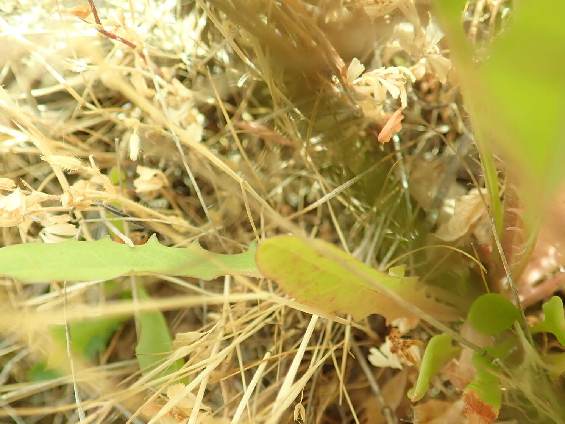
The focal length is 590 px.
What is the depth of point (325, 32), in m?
0.12
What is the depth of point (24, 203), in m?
0.10
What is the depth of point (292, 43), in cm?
11.0
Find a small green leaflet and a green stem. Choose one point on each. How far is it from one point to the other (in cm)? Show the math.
Small green leaflet: at (88, 262), depth ≈ 9.6 cm
Green stem: at (489, 175), depth ≈ 9.8 cm
Offset in the image plane ≈ 6.8 cm
Depth offset = 9.8 - 9.6 = 0.2 cm
Straight-line distance = sqrt(offset in the image plane^2 + depth offset^2) = sqrt(6.8^2 + 0.2^2) = 6.8 cm
